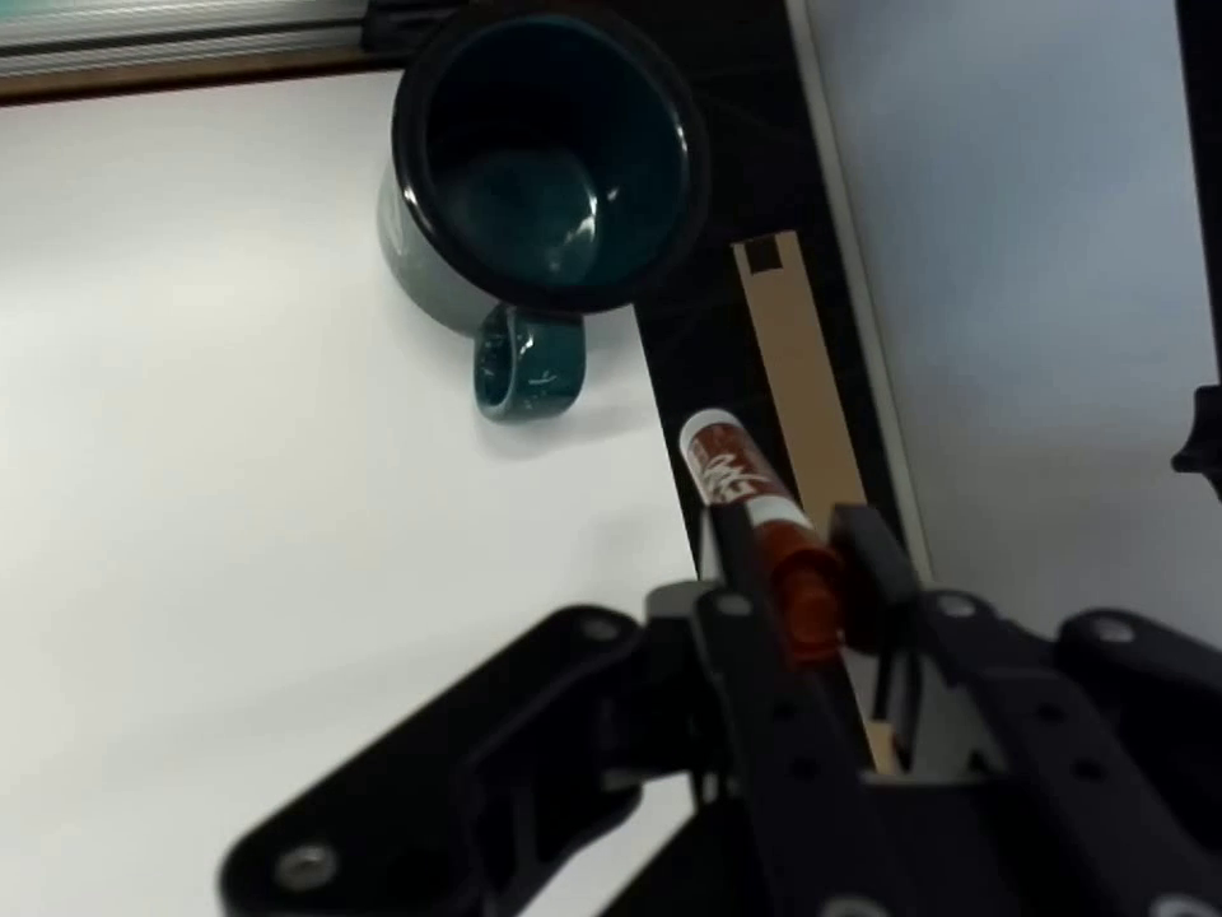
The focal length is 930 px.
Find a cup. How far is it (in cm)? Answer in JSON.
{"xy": [545, 176], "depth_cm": 36.7}
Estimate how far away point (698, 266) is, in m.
1.250
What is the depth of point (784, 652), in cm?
11.4
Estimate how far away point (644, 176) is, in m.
0.338
